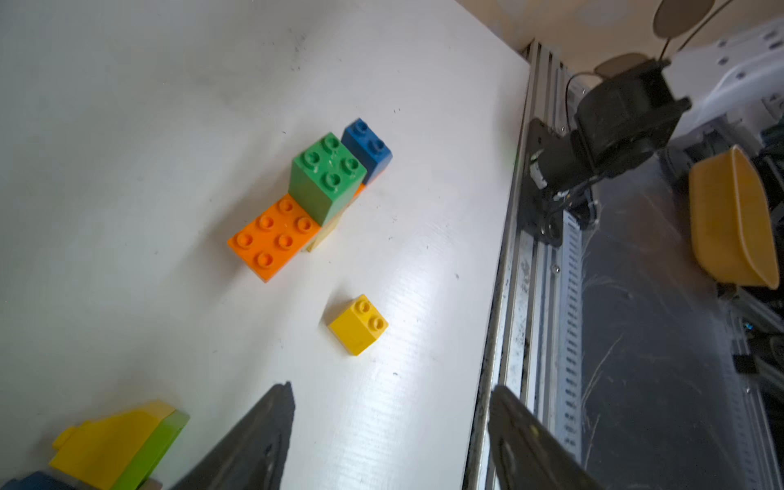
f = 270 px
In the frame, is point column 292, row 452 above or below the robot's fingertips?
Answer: below
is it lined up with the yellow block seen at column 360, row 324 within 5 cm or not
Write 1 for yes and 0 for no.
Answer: 0
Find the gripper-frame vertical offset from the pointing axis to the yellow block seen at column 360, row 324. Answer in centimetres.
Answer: down 5.6 cm
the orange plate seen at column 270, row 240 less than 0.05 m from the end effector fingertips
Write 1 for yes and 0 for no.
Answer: 0
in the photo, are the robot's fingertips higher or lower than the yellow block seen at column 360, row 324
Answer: lower
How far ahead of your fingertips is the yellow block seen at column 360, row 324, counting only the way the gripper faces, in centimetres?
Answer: 9.7 cm
